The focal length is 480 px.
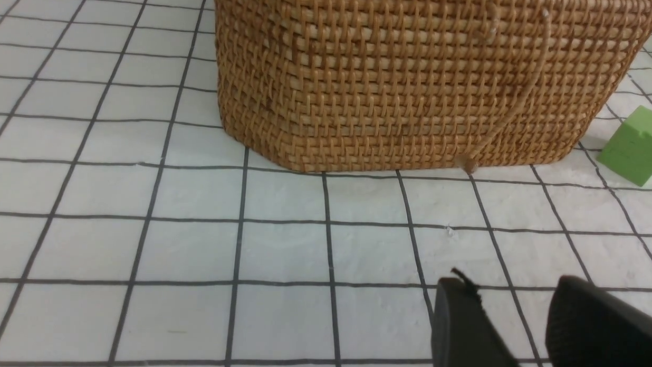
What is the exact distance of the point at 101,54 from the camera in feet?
1.14

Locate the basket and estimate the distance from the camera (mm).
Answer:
[418, 80], 253 mm

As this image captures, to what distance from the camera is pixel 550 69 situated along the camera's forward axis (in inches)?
10.41

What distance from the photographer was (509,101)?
27.3cm

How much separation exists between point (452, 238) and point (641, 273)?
4.17 inches

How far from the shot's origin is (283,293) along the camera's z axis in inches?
8.91

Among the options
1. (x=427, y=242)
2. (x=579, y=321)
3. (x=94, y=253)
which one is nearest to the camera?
(x=579, y=321)

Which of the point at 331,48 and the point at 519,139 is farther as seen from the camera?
the point at 519,139

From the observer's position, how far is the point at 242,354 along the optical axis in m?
0.20

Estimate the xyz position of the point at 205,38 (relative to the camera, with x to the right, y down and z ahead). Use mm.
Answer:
(-95, -114, 379)

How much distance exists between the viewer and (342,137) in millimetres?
271

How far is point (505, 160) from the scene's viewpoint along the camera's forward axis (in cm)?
31.2

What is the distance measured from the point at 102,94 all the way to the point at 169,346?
0.19m

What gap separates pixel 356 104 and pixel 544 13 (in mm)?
101

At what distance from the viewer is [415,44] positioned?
238 mm

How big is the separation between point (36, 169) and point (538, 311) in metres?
0.27

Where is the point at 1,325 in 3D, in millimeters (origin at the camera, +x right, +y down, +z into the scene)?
(-136, 59, 198)

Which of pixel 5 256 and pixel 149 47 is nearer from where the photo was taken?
pixel 5 256
